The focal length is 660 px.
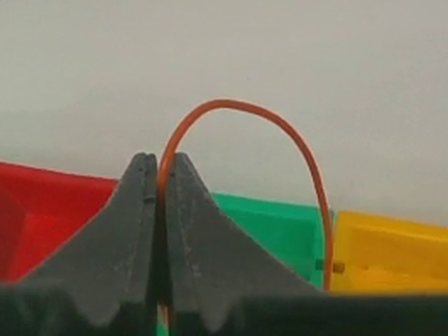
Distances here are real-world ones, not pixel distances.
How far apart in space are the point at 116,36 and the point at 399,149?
25.7 centimetres

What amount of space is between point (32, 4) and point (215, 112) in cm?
21.6

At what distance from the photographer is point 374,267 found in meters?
0.447

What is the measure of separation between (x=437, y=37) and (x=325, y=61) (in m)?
0.090

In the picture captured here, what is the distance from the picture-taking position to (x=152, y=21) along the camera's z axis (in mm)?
574

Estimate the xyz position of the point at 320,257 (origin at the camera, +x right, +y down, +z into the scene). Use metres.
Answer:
(0.054, 0.050, 0.394)

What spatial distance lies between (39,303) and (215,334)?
0.045 ft

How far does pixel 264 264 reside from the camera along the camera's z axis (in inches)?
3.44

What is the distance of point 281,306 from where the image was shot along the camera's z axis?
35 mm

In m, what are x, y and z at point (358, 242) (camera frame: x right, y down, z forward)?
(0.079, 0.043, 0.408)

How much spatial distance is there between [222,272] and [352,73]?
0.465 metres

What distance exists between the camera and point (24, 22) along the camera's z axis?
23.24 inches

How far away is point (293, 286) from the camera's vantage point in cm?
8.2

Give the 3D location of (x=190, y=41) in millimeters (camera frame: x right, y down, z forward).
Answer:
(-30, -109, 560)

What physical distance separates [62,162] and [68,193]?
8.9 cm

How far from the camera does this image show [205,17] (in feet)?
1.866

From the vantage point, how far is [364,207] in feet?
1.590

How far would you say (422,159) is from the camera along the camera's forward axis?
0.494 metres
